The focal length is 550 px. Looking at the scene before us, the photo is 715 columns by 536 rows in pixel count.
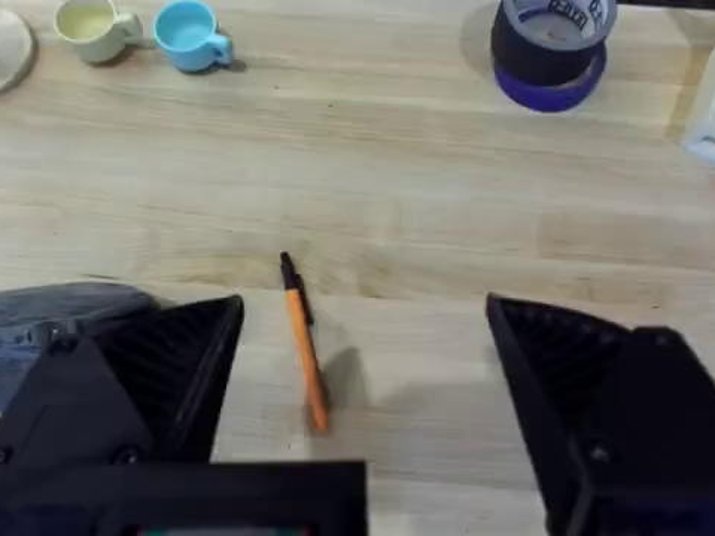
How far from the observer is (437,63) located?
0.510 m

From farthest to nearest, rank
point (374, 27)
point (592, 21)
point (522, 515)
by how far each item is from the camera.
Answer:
point (374, 27) > point (592, 21) > point (522, 515)

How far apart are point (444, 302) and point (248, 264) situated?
16.6cm

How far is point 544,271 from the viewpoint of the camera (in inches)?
17.83

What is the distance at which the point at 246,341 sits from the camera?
43.7 centimetres

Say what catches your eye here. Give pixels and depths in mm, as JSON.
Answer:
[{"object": "orange pen", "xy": [304, 341], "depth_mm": 428}]

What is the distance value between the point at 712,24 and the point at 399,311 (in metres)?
0.419

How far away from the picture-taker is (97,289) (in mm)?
420

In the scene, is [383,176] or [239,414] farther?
[383,176]

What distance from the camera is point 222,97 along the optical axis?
1.639 ft

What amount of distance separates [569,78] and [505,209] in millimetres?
126

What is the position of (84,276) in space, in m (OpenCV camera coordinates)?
(-0.227, 0.007, 0.452)

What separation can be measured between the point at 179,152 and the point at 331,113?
5.53 inches

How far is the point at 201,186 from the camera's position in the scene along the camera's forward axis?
0.475 meters

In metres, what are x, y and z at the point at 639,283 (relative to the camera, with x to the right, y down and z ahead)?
(0.233, 0.013, 0.450)

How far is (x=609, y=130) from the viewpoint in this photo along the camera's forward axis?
0.490m

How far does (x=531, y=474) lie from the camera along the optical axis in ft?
1.340
